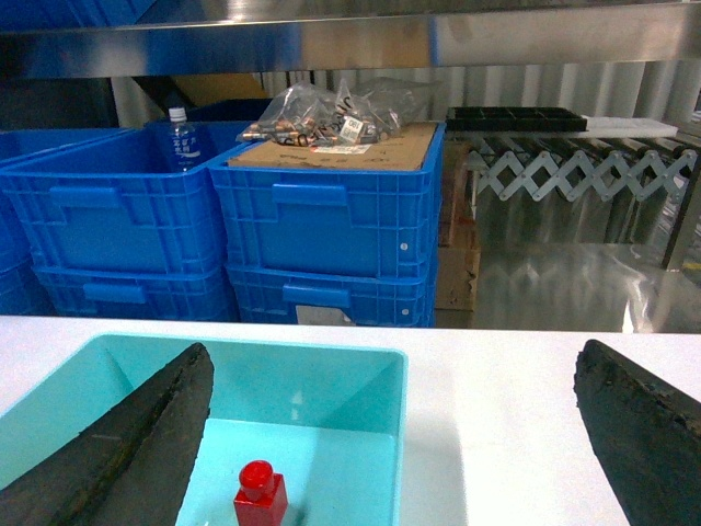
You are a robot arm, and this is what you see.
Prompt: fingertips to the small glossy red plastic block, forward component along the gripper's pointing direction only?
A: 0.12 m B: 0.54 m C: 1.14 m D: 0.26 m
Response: A

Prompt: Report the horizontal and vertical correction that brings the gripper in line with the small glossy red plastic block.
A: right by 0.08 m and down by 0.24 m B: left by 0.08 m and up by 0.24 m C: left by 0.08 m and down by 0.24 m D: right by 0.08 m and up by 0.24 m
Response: C

